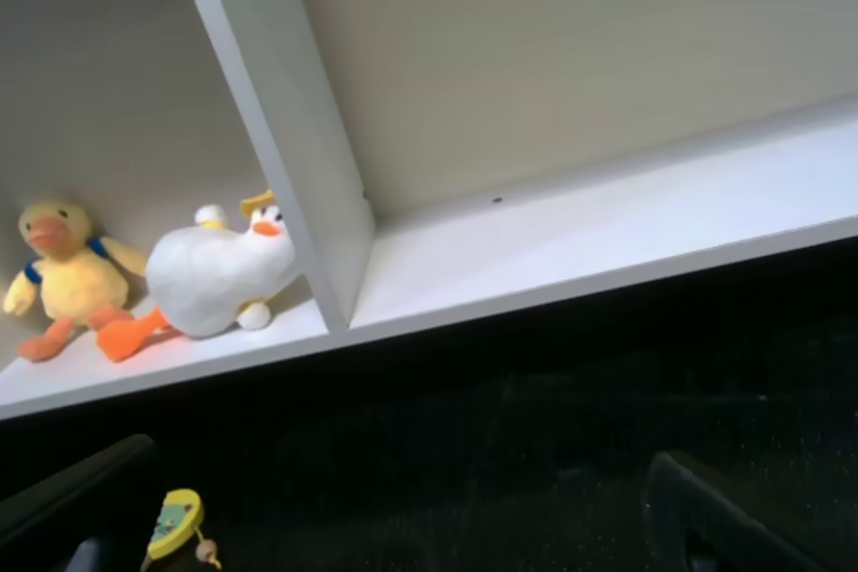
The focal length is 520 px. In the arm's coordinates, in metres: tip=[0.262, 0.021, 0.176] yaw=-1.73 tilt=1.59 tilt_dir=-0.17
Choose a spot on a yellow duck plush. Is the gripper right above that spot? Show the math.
Yellow duck plush: at (80, 278)
Going straight down, the gripper lands: below the picture
Gap right in the picture: about -0.298 m
Gap up in the picture: about 0.306 m
Picture right, in the arm's axes = (cos(yaw), sin(yaw)) = (cos(-1.73), sin(-1.73)) = (-0.159, -0.987)
Picture up, in the arm's axes = (-sin(yaw), cos(yaw)) = (0.987, -0.159)
Move = gap right * picture right + gap up * picture up = -0.298 * (-0.159, -0.987) + 0.306 * (0.987, -0.159) = (0.349, 0.245) m
New position = tip + move = (0.262, 0.021) + (0.349, 0.245) = (0.611, 0.266) m
Distance to move = sqrt(0.349^2 + 0.245^2) = 0.426 m
Lined up (within 0.02 m)? 0.426 >= 0.02, so no
